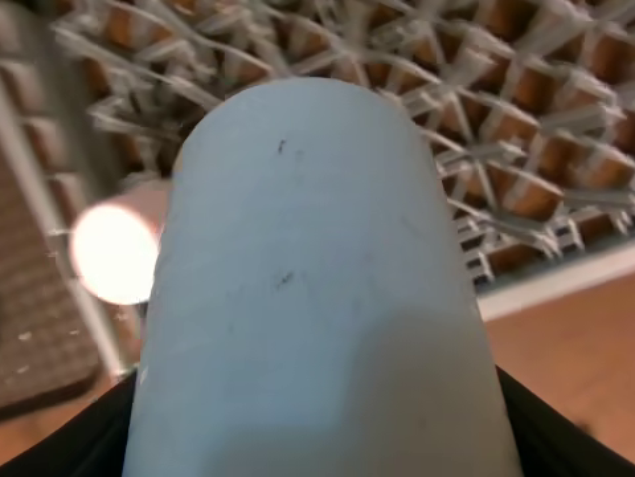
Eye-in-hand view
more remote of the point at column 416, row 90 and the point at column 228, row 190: The point at column 416, row 90
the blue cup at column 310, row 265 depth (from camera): 6.7 centimeters
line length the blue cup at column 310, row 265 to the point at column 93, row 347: 37.0 centimeters
